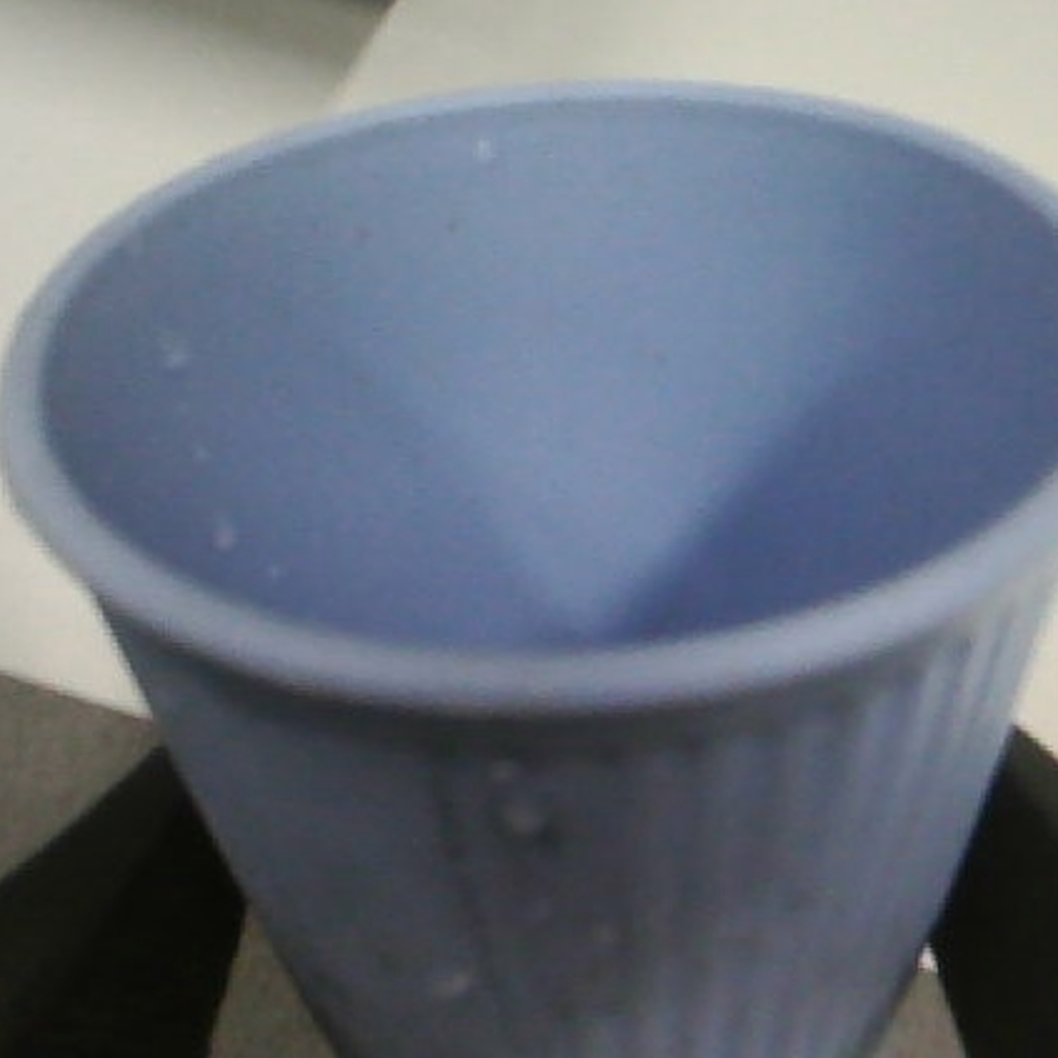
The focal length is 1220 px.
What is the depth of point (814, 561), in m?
0.133
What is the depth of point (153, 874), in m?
0.090
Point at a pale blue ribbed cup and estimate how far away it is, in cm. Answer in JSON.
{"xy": [569, 486], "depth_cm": 13.9}
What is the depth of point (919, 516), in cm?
11.6
